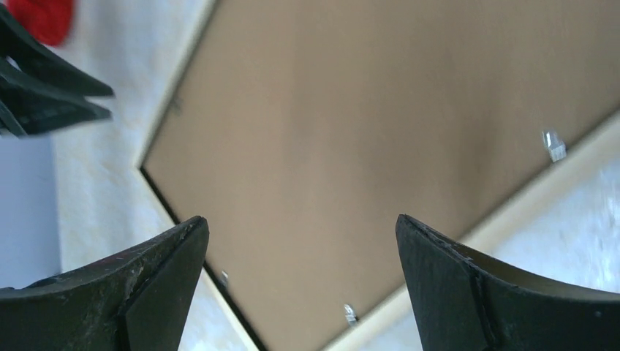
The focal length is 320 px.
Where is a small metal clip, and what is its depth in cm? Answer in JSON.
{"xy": [554, 144], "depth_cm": 19.0}
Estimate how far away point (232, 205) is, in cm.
34.1
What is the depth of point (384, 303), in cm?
26.2
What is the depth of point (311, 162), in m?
0.285
